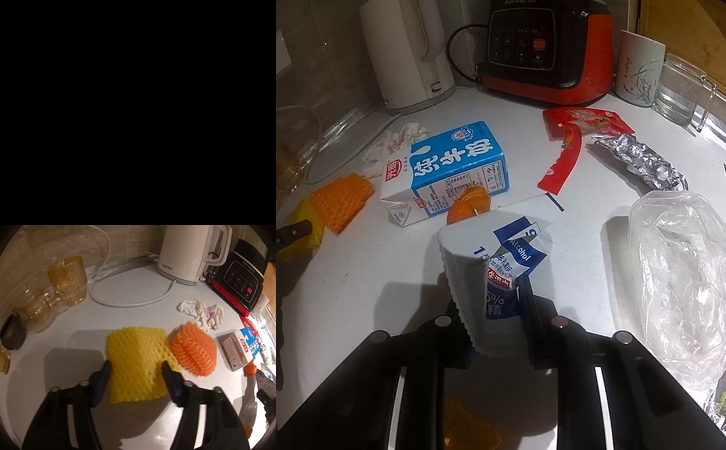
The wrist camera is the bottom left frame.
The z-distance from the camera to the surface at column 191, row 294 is 235 millimetres.
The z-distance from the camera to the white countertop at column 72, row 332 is 150 millimetres.
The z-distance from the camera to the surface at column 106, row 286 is 222 millimetres.
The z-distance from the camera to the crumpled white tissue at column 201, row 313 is 177 millimetres.
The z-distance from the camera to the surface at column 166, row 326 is 168 millimetres.
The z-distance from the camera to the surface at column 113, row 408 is 101 millimetres.
